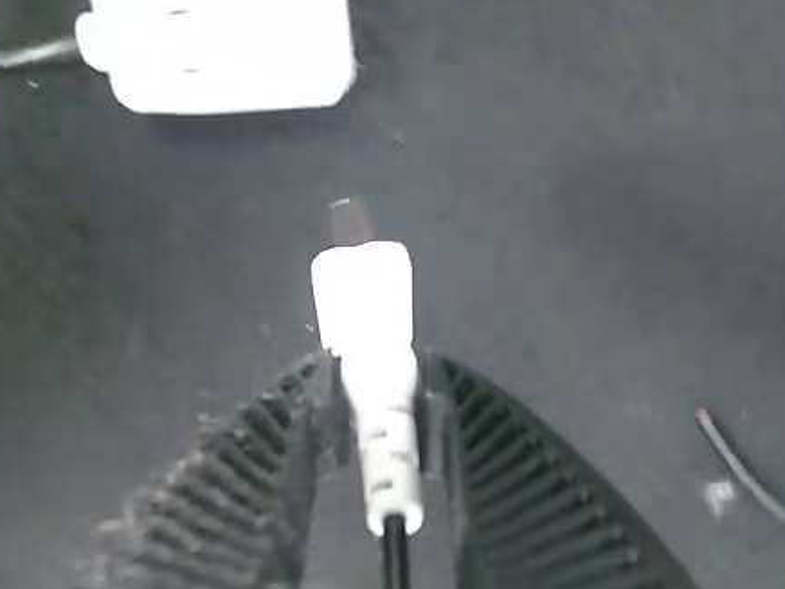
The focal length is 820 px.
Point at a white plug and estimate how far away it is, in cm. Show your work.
Pixel: (229, 33)
Edges: (81, 52), (348, 22)
Size in pixels = √((348 - 81)² + (52 - 22)²) = 269 px
Physical size ≈ 5.9 cm
Depth = focal length · physical size / size in pixels = 820 · 5.9 / 269 = 18.0 cm
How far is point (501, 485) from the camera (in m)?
0.101
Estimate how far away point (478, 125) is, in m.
0.195
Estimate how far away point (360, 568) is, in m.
0.257
